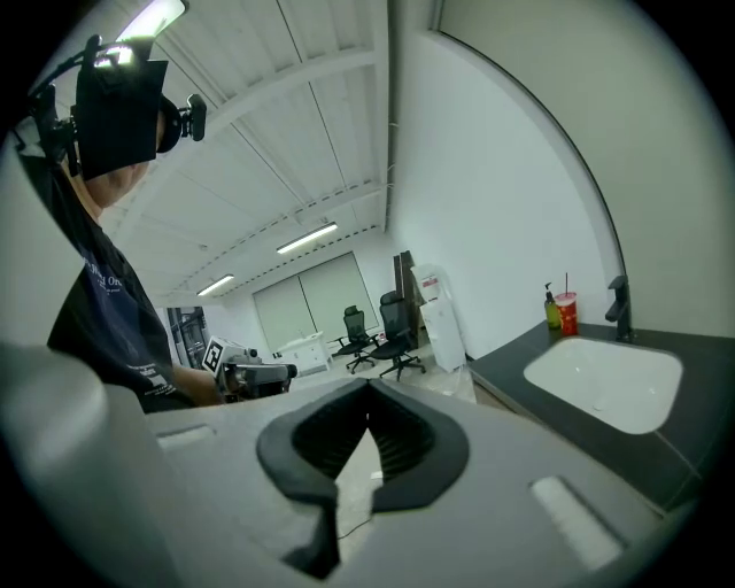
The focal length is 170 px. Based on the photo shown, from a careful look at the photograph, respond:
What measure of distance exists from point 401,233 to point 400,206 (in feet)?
2.041

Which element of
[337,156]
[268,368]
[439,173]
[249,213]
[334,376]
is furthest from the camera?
[334,376]

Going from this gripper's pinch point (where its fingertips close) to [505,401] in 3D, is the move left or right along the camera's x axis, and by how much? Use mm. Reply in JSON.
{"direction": "right", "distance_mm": 388}

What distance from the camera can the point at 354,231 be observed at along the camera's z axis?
3.678 m

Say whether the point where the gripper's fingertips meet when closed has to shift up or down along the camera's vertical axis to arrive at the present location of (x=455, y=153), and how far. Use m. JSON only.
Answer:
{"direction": "up", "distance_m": 0.947}

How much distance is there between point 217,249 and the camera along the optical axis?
7.910ft

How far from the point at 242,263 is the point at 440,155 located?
152.36 inches

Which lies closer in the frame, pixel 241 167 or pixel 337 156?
pixel 241 167

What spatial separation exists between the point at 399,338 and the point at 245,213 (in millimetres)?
2750

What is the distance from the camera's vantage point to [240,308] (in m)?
3.630

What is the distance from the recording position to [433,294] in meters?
1.885

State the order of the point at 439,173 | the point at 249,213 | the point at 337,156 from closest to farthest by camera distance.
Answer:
the point at 439,173
the point at 337,156
the point at 249,213

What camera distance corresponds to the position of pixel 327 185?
219.4 cm

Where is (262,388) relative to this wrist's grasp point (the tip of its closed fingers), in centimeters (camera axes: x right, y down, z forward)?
(-19.3, 12.3, 16.5)

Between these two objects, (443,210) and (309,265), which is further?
(309,265)

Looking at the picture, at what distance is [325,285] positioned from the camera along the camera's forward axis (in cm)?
371.7

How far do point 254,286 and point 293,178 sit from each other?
2880 millimetres

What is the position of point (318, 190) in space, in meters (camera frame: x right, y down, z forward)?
(-0.725, -1.506, 2.214)

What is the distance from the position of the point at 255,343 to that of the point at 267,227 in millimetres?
2681

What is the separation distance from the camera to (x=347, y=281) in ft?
12.175

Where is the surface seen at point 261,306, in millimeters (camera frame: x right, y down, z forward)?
(-2560, 264, 3724)

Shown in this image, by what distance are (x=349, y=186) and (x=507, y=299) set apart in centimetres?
251.6

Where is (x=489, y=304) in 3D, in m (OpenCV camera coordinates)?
(0.906, 0.075, 1.151)

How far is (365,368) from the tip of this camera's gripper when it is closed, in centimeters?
302.3

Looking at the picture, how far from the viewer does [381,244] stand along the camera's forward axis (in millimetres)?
3711

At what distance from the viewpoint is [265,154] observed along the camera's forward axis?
1308 millimetres

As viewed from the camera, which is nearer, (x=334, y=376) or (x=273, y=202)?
(x=273, y=202)
